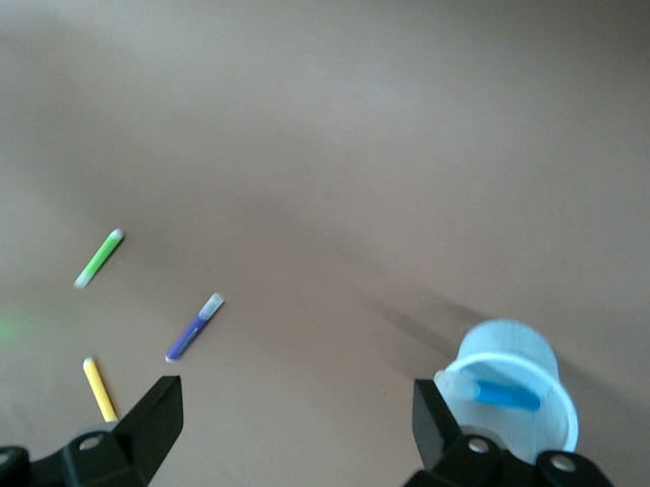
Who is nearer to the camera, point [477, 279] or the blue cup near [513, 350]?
the blue cup near [513, 350]
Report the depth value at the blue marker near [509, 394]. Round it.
approximately 33 cm
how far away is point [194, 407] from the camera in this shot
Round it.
approximately 53 cm
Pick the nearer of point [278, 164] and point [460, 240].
point [460, 240]
